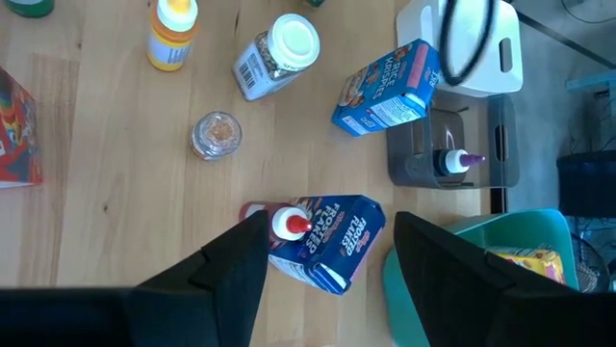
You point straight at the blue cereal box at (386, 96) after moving 70 millimeters to the right and 15 millimeters up.
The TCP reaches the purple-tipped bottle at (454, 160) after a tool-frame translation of 163 millimeters to the right, 61 millimeters down and 255 millimeters forward.
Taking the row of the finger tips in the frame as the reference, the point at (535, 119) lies above it.
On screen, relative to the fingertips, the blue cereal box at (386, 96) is higher.
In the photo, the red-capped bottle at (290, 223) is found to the left of the gripper.
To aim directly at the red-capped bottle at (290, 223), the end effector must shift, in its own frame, down.
